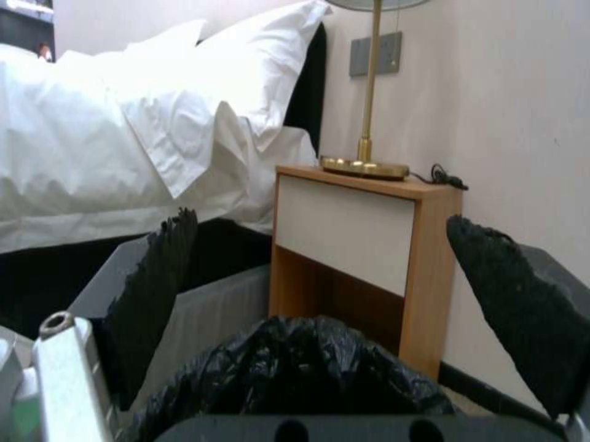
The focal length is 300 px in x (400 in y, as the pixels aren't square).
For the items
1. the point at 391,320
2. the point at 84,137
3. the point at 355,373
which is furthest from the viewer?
the point at 391,320

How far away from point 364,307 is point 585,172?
604 mm

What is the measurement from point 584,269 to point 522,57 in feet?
1.284

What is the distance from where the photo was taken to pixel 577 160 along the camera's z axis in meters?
0.657

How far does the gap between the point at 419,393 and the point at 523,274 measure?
0.172m

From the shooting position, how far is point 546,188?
2.273 feet

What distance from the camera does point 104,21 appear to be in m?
2.019

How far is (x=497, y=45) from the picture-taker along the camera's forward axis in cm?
74.5

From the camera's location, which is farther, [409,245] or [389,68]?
[389,68]

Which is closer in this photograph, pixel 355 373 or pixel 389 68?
pixel 355 373

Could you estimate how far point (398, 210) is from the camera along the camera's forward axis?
1.915 ft

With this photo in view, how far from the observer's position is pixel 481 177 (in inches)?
30.62

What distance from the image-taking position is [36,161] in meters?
0.466

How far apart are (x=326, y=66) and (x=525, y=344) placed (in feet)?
3.554

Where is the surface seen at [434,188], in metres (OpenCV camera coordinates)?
(0.310, -0.057, 0.664)

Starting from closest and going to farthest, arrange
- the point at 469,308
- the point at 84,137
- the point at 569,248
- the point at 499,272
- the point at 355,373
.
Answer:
1. the point at 499,272
2. the point at 355,373
3. the point at 84,137
4. the point at 569,248
5. the point at 469,308

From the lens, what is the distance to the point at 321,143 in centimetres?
110.0

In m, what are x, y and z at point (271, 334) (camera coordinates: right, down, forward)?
(-0.021, 0.076, 0.269)

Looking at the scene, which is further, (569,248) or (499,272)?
(569,248)

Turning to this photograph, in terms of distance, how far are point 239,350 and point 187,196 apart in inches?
15.68

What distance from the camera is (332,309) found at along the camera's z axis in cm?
106.6

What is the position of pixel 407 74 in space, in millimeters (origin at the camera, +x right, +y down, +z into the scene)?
(336, -333, 896)

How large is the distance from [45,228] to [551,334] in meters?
0.628
